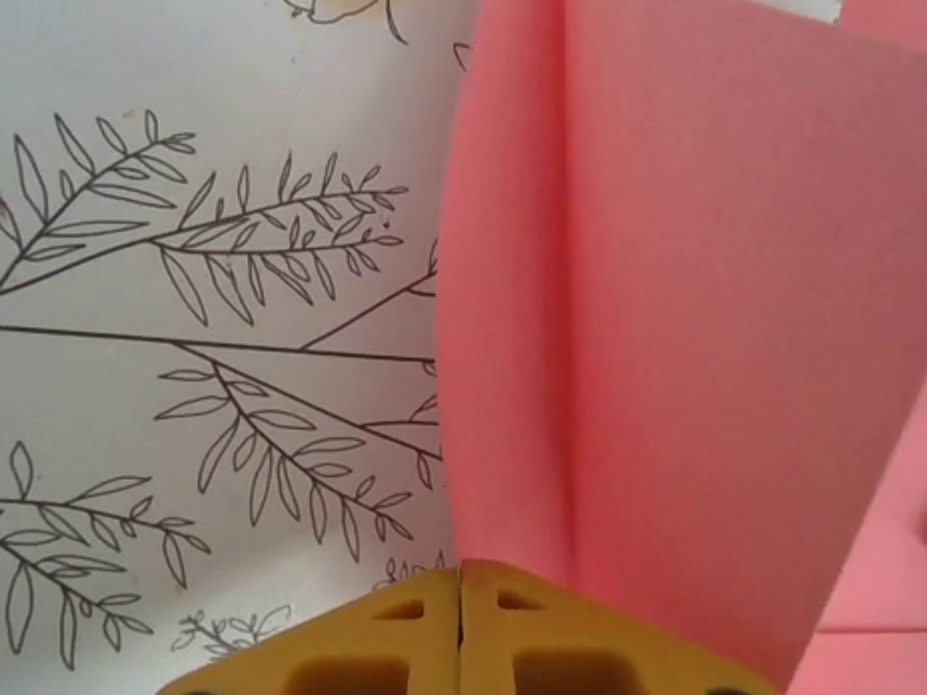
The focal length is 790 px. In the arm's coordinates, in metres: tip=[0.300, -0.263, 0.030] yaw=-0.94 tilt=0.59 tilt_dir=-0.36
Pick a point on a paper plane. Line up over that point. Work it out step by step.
Paper plane: pixel (754, 292)
Spot straight below the gripper: (390, 543)
Offset right in the image ≈ 0.018 m
Offset up in the image ≈ 0.038 m
Image right, in the arm's axes = (cos(yaw), sin(yaw)) = (cos(-0.94), sin(-0.94)) = (0.590, -0.808)
Image up, in the arm's axes = (-sin(yaw), cos(yaw)) = (0.808, 0.590)
Move = offset right × image right + offset up × image up = 0.018 × (0.590, -0.808) + 0.038 × (0.808, 0.590) = (0.041, 0.008) m
Goal = tip + move = (0.300, -0.263) + (0.041, 0.008) = (0.341, -0.255) m
Distance to move = √(0.041² + 0.008²) = 0.042 m
Lined up to begin with (within 0.02 m)? 0.042 ≥ 0.02, so no
